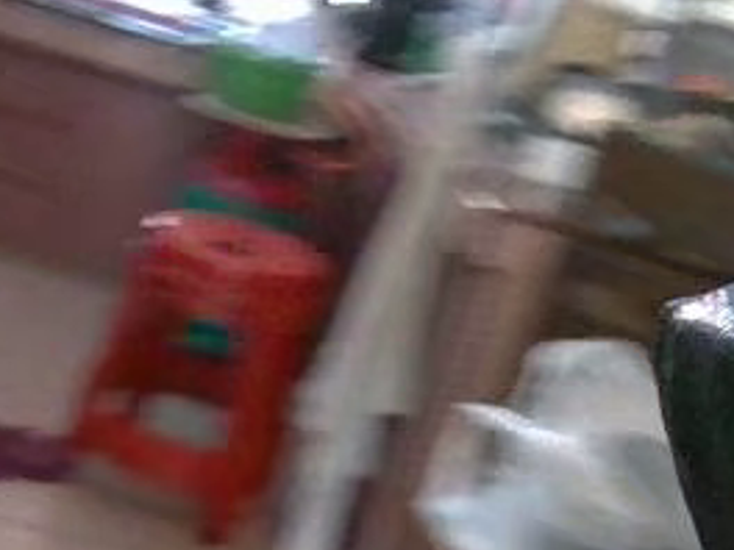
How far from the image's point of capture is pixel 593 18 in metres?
1.256

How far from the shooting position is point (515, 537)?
3.259ft

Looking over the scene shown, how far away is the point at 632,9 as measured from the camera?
1257 millimetres

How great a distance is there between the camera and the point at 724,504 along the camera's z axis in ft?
0.307

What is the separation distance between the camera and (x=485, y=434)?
103.7 cm
